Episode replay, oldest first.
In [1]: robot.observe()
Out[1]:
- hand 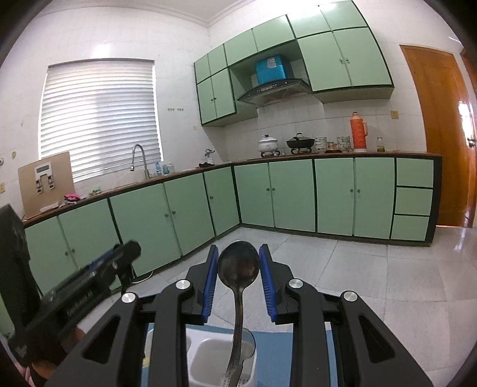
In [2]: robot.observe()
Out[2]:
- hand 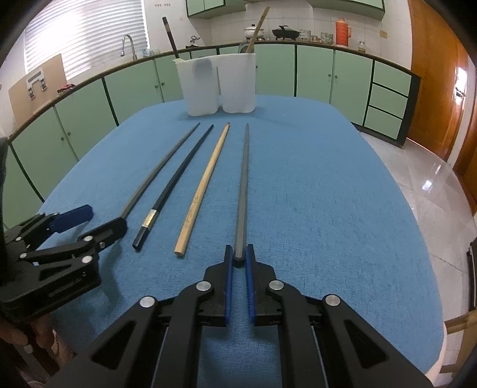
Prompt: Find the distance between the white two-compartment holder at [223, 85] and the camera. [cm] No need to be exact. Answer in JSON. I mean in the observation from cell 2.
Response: {"answer_cm": 29}

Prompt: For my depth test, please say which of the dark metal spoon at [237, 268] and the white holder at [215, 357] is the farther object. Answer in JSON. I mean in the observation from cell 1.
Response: {"answer": "white holder"}

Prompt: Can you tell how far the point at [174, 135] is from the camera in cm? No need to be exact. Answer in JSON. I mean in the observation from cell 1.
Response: {"answer_cm": 206}

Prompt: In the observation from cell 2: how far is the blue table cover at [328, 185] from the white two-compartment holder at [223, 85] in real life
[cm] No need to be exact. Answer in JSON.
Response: {"answer_cm": 27}

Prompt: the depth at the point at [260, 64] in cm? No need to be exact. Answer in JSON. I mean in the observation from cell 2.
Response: {"answer_cm": 151}

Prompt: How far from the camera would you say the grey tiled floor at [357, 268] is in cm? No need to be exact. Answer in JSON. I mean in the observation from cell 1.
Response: {"answer_cm": 106}

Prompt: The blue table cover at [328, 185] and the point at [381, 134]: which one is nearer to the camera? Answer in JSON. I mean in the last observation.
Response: {"answer": "blue table cover at [328, 185]"}

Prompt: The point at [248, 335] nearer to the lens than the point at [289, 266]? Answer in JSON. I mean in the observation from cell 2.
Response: {"answer": true}

